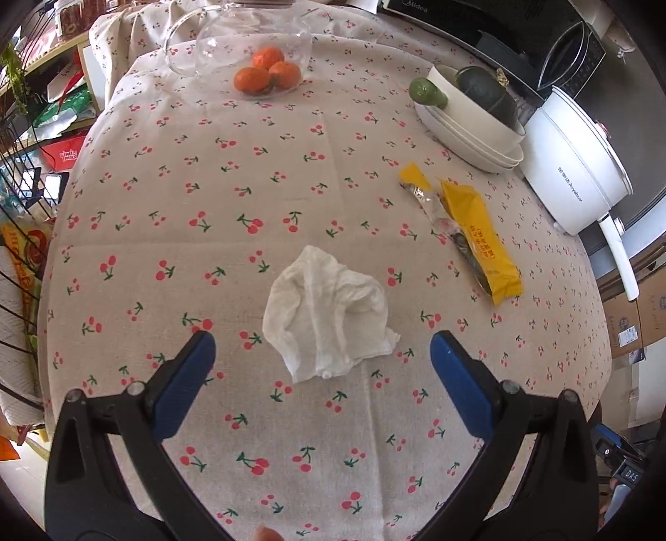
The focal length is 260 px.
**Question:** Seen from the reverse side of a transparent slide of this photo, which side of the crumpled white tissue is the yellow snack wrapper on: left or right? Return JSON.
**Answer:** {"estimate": "left"}

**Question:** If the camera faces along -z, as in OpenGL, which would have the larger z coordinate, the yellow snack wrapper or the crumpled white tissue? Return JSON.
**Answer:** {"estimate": "the crumpled white tissue"}

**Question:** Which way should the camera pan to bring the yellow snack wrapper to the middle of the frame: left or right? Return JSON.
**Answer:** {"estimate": "right"}

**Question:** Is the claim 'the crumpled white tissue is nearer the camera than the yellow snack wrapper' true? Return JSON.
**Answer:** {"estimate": "yes"}

